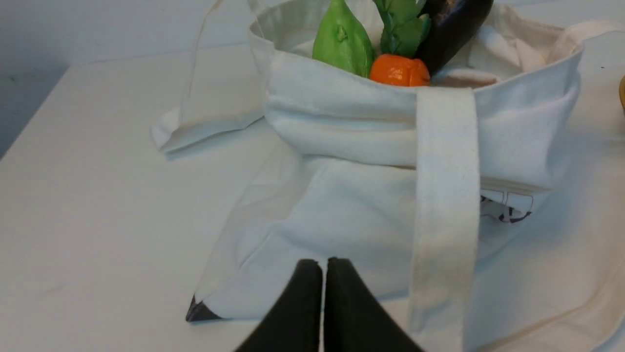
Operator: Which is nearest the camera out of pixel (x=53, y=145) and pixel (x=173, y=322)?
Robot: Pixel (x=173, y=322).
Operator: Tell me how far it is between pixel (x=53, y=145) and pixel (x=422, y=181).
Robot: 38.1 cm.
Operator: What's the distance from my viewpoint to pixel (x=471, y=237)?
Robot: 17.8 cm.
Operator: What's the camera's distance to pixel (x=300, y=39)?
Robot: 32.2 cm.
